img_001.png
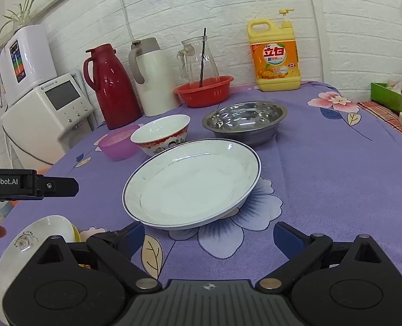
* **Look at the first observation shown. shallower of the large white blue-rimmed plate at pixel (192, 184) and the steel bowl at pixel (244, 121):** The large white blue-rimmed plate.
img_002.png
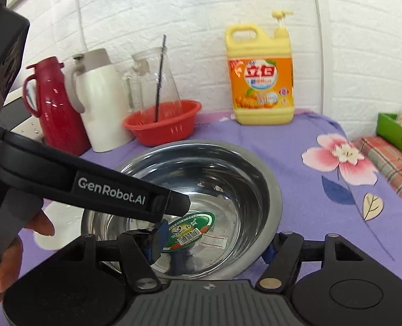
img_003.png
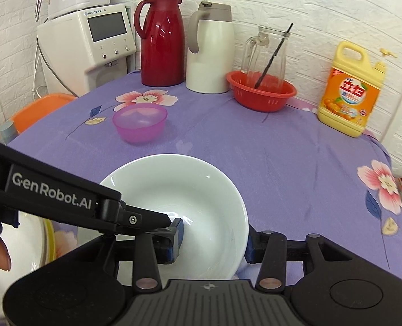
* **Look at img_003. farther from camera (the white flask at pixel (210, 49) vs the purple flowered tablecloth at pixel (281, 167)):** The white flask.
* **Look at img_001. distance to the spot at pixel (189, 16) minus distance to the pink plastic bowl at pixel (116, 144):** 0.22 m.
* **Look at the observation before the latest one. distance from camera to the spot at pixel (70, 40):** 0.49 m.
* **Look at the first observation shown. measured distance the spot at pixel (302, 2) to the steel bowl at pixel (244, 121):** 0.56 m.
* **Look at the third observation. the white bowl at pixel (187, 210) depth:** 0.15 m.
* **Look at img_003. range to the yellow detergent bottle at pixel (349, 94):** 0.41 m.
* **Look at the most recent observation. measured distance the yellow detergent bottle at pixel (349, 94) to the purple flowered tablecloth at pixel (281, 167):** 0.30 m.
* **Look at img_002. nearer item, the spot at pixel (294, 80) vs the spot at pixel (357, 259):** The spot at pixel (357, 259).
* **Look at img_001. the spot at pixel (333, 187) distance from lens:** 0.21 m.
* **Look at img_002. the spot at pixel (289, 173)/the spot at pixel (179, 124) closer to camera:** The spot at pixel (289, 173).
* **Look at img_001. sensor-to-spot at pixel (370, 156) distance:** 0.23 m.
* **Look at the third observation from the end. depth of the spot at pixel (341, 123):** 0.33 m.
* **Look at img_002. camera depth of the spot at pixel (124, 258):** 0.07 m.
